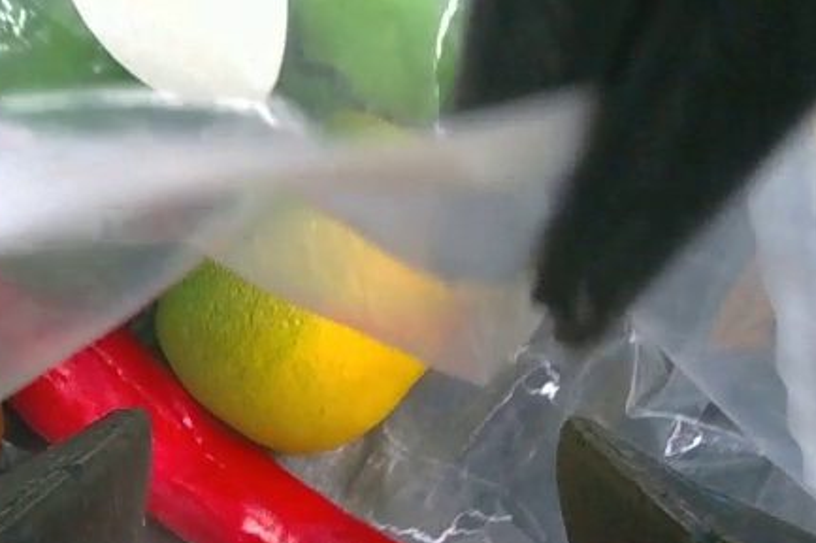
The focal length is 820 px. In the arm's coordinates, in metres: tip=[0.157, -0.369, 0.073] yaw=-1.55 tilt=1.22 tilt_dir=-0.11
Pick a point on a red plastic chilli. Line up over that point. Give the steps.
Red plastic chilli: at (296, 526)
Spot straight below the gripper: (317, 453)
Gap right in the picture ~ -0.004 m
Gap up in the picture ~ -0.015 m
Picture right, in the arm's axes = (cos(yaw), sin(yaw)) = (cos(-1.55), sin(-1.55)) = (0.021, -1.000)
Picture up, in the arm's axes = (-sin(yaw), cos(yaw)) = (1.000, 0.021)
Move = gap right * picture right + gap up * picture up = -0.004 * (0.021, -1.000) + (-0.015) * (1.000, 0.021) = (-0.015, 0.004) m
Target = tip + move = (0.157, -0.369) + (-0.015, 0.004) = (0.142, -0.365) m
Distance to move = sqrt((-0.015)**2 + 0.004**2) = 0.016 m
Lined up already (within 0.02 m)? 0.016 < 0.02, so yes
